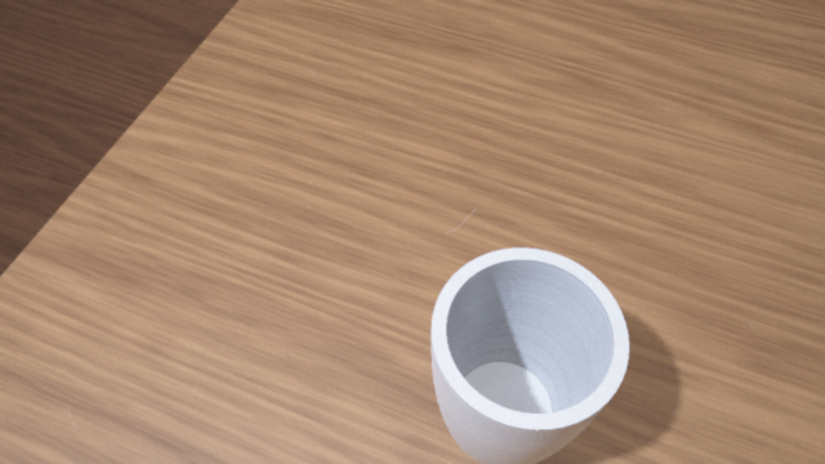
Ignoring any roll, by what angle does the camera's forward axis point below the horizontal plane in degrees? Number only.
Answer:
57
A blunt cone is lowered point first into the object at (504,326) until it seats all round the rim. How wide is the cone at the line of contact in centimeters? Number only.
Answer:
5
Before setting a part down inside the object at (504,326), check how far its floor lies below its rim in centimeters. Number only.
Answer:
8
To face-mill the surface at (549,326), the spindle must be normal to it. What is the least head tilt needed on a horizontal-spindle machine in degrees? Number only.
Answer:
4
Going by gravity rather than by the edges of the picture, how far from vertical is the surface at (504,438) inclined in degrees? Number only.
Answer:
1
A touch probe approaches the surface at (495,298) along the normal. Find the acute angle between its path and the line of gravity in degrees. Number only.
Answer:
88
